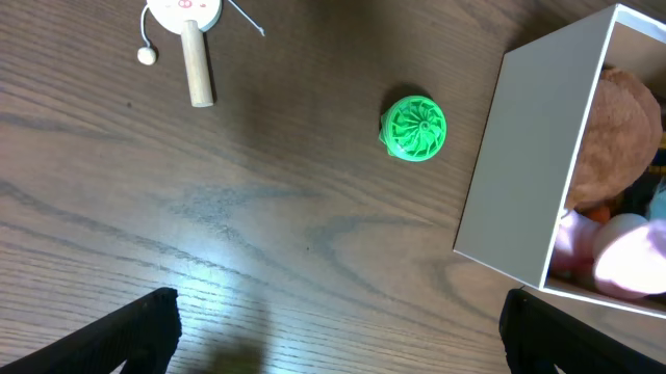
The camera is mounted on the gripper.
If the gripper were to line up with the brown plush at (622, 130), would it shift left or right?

right

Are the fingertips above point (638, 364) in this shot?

yes

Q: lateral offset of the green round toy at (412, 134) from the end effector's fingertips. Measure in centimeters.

right 6.0

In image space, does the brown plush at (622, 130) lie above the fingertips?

yes

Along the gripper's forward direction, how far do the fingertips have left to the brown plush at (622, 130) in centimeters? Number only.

15.8

